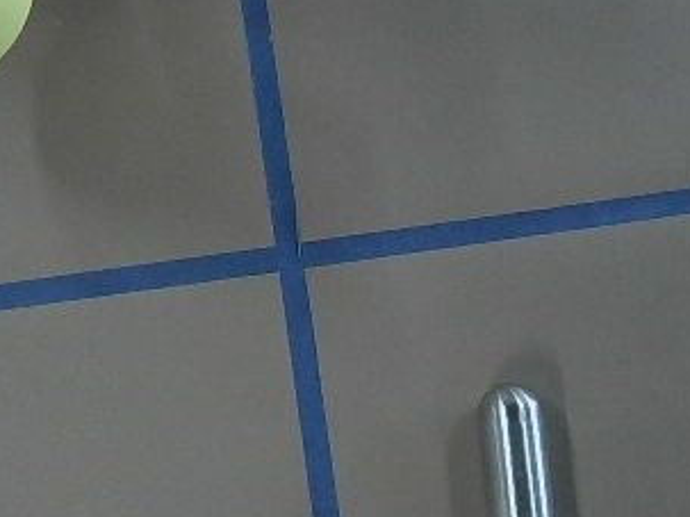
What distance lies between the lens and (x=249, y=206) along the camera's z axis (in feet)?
1.313

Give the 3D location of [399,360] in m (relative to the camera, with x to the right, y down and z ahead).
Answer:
(0.021, 0.038, 0.395)

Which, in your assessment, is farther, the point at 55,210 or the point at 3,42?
the point at 55,210

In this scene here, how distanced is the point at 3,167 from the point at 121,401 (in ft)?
0.321

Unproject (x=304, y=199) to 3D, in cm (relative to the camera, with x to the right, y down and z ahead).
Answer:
(-1.5, -2.2, 40.1)

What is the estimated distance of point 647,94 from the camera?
40.6 cm

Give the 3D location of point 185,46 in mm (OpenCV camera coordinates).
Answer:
(-60, -79, 406)

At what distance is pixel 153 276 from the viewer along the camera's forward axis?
39.7cm

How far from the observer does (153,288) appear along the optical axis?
1.302 ft

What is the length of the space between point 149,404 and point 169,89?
0.387 feet

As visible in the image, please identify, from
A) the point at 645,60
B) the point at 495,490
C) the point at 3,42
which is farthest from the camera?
the point at 645,60

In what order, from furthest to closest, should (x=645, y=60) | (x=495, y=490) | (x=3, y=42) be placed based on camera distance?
(x=645, y=60), (x=495, y=490), (x=3, y=42)

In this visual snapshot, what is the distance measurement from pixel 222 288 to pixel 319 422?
0.204 feet

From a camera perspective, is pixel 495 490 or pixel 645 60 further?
pixel 645 60

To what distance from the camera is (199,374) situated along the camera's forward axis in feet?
1.292

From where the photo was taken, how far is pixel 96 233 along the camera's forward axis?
399 mm

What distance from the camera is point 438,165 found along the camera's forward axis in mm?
403

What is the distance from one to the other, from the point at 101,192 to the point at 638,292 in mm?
206

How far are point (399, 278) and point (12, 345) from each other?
0.145 m

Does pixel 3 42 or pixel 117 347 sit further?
pixel 117 347

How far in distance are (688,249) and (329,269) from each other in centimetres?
13.7

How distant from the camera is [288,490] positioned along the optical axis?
390 millimetres

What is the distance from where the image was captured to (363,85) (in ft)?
1.330
